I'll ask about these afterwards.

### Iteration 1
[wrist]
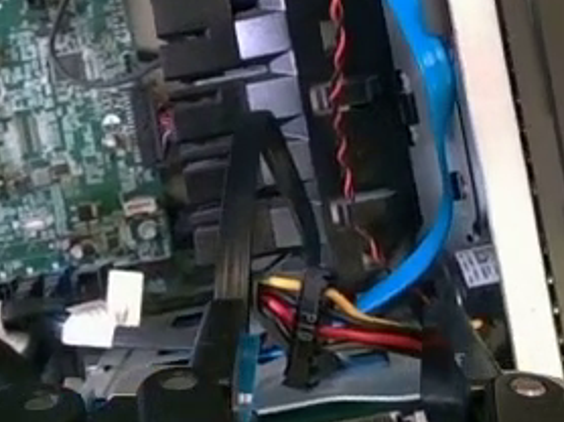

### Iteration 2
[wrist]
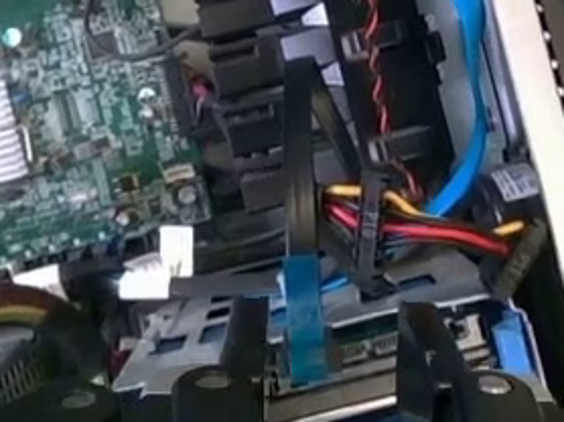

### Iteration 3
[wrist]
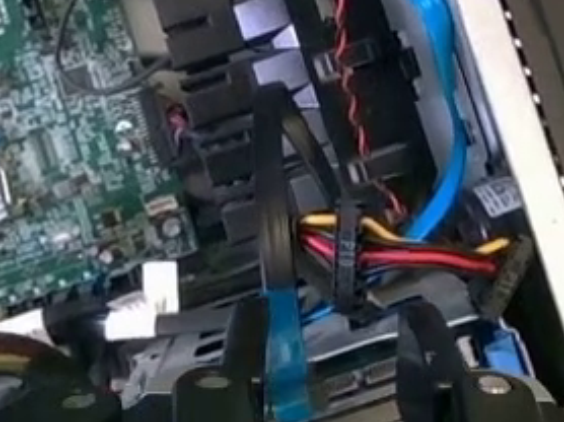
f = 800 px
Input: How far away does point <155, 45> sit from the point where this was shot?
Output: 0.342 m
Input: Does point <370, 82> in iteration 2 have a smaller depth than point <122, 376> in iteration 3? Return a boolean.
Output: true
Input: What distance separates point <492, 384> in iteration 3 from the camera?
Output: 0.110 m
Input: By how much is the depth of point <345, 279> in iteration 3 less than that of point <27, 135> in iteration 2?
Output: 0.171 m
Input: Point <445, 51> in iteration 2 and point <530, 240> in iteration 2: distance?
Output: 0.076 m
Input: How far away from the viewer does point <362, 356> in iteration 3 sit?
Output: 0.223 m
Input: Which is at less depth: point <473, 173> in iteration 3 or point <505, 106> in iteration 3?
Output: point <505, 106> in iteration 3
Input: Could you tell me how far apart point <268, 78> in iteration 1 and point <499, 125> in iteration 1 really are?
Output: 0.091 m
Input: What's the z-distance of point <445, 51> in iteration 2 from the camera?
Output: 0.250 m
